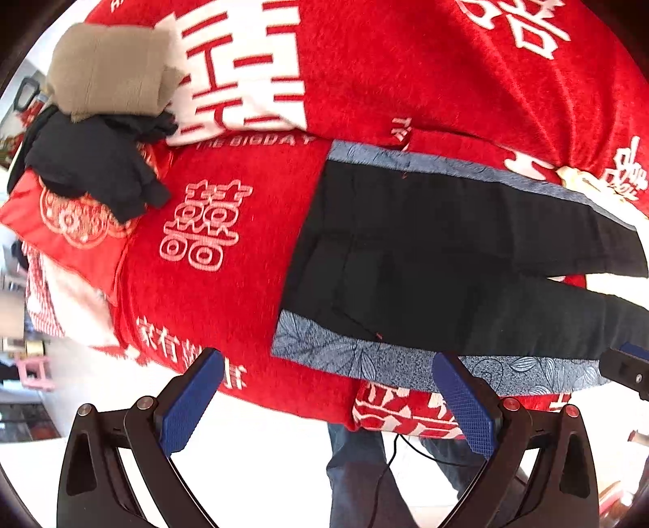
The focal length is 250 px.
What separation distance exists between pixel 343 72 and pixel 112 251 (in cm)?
60.7

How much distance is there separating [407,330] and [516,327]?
14.7 centimetres

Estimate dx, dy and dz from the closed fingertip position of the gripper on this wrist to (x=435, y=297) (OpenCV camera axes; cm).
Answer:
(13.0, -0.9, 14.6)

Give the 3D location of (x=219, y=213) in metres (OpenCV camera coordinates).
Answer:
(-0.195, -0.115, 0.420)

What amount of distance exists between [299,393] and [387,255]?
227 millimetres

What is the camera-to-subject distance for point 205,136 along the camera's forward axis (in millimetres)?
450

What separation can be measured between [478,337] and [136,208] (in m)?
0.62

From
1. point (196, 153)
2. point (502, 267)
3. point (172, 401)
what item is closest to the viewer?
point (172, 401)

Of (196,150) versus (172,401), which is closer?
(172,401)

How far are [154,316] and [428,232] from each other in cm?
49.5

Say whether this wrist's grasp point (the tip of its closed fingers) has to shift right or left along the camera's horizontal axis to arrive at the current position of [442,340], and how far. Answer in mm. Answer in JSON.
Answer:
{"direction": "right", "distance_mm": 139}

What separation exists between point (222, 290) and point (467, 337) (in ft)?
1.20

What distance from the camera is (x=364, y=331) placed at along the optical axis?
0.973ft

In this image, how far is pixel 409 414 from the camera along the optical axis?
0.929 feet

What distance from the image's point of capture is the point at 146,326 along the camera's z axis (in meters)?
0.40

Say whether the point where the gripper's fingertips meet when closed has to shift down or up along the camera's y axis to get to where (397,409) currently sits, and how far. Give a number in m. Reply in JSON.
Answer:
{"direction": "down", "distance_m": 0.140}

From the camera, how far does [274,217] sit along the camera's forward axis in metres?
0.40

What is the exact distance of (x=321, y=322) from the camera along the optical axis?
31.1cm

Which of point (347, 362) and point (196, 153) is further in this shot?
point (196, 153)

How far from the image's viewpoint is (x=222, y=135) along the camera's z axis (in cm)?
47.1

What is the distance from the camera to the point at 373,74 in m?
0.28

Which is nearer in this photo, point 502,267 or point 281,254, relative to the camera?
point 502,267

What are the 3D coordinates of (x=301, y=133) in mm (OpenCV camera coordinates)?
(-47, -284, 439)

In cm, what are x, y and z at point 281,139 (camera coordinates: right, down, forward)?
(-8.9, -27.5, 44.6)

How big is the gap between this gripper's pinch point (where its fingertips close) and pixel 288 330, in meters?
0.20

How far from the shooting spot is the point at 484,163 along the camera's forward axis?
33.7 cm

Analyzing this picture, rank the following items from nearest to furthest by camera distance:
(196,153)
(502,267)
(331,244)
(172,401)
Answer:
(172,401) < (502,267) < (331,244) < (196,153)
